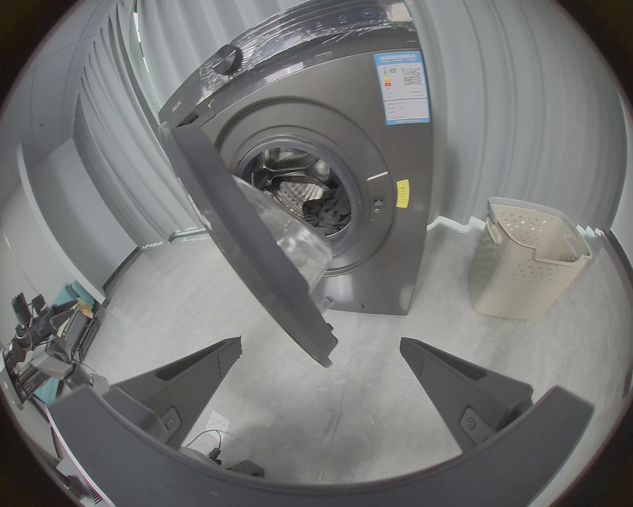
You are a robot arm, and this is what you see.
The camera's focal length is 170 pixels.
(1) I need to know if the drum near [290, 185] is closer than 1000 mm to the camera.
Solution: Yep.
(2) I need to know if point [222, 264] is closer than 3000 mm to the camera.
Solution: Yep.
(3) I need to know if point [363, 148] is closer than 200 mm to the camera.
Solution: Nope.
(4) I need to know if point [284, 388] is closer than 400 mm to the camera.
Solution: Nope.
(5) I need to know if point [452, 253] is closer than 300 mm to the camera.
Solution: Nope.
